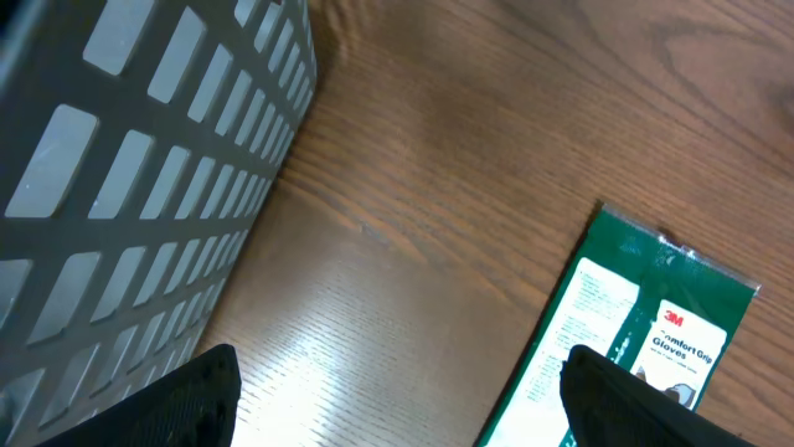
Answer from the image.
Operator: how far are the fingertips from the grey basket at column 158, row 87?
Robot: 98 millimetres in a straight line.
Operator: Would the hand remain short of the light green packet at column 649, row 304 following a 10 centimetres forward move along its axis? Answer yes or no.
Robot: yes
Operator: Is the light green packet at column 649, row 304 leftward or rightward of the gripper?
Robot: I'm going with right.
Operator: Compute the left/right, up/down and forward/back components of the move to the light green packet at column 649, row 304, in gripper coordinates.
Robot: It's 195 millimetres to the right, 123 millimetres down and 183 millimetres forward in the gripper's frame.
